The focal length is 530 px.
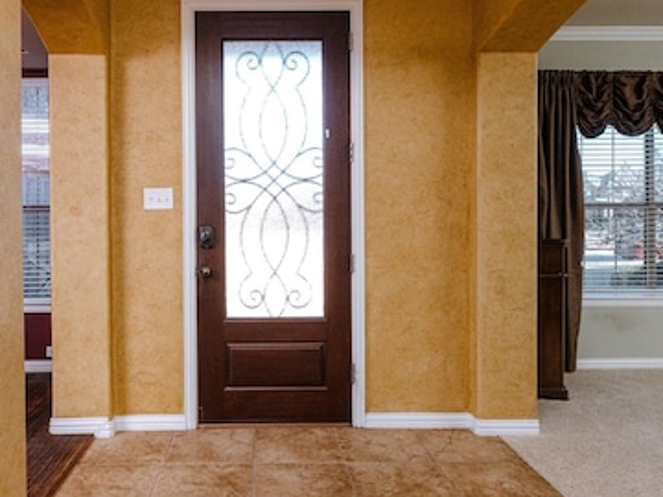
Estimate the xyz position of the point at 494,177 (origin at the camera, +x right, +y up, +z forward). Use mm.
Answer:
(900, 405, 3155)

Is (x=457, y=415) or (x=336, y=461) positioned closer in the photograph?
(x=336, y=461)

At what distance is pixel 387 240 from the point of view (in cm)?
322

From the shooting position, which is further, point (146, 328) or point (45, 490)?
point (146, 328)

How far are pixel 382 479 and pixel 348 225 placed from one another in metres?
1.38

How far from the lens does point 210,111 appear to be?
10.1ft

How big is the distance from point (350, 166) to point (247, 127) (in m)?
0.66

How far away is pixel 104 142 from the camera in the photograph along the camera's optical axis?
2.82 m

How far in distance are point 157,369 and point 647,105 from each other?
417 cm

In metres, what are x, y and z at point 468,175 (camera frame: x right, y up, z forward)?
(0.78, 0.43, 3.25)

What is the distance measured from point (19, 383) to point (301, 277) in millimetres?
1721

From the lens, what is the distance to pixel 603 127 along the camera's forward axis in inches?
175

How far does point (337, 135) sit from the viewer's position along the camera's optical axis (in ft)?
10.4

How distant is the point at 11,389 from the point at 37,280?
2887mm

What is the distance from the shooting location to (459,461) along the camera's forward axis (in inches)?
115

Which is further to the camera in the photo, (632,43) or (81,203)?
(632,43)

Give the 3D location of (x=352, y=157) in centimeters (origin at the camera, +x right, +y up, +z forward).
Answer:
(11, 54, 317)

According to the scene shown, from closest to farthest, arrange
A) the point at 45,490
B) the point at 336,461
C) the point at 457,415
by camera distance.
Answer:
1. the point at 45,490
2. the point at 336,461
3. the point at 457,415

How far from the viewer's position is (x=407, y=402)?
330cm

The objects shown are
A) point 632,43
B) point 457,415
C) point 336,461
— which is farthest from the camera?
point 632,43

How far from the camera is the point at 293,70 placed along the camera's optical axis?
3.15 metres

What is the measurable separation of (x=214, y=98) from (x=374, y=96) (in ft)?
3.10

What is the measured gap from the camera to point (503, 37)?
2983 millimetres
